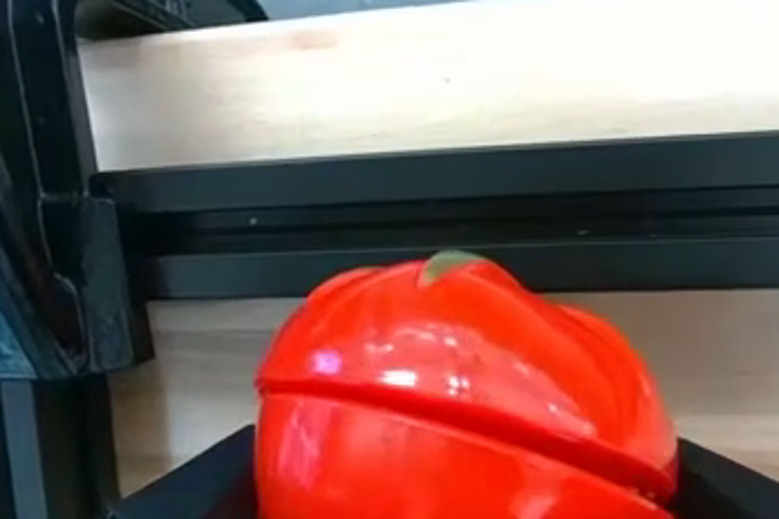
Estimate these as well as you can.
please estimate depth for the red tomato at 462,464
Answer in cm. No need to be exact. Digits only.

7

